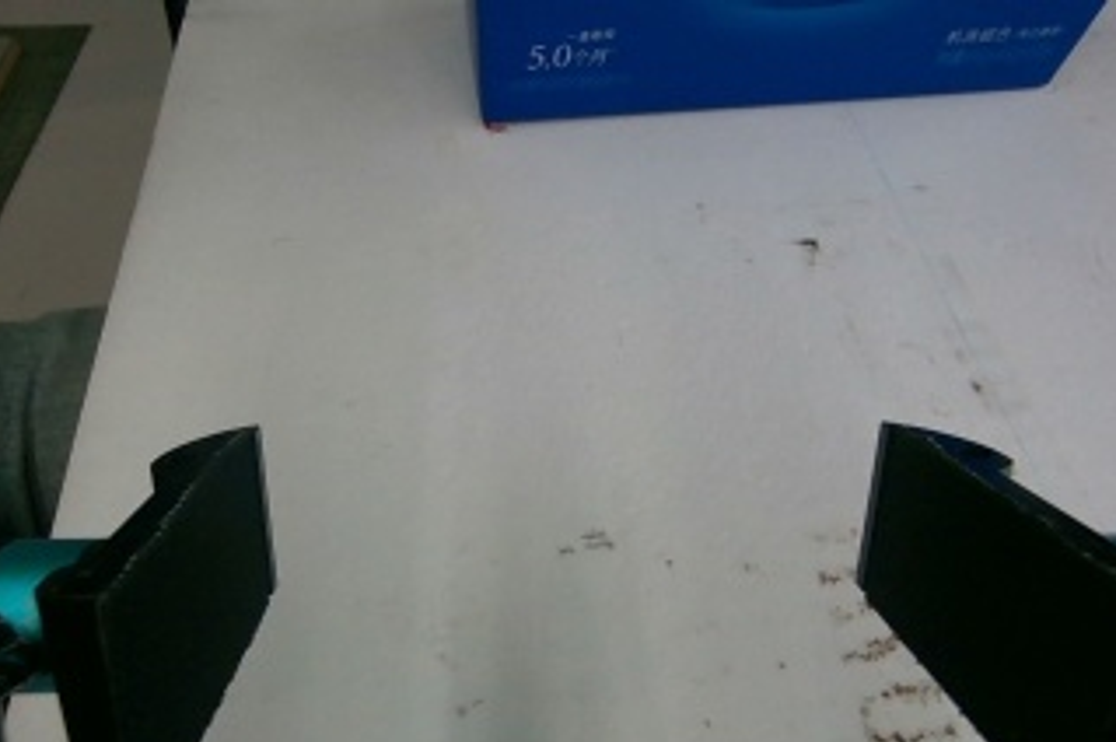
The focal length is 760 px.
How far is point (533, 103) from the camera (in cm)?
31.5
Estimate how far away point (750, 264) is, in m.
0.279
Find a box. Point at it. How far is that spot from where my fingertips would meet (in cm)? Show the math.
Where the fingertips would meet: pixel (544, 463), depth: about 11.2 cm
Box: pixel (778, 61), depth: about 30.6 cm
Ahead = object depth - fingertip depth = 30.6 - 11.2 = 19.4 cm
Right of the fingertips: about 11.0 cm
Down from the fingertips: about -15.2 cm
Total distance = sqrt(ahead^2 + right^2 + down^2) = sqrt(19.4^2 + 11.0^2 + (-15.2)^2) = 27.0 cm
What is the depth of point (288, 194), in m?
0.305
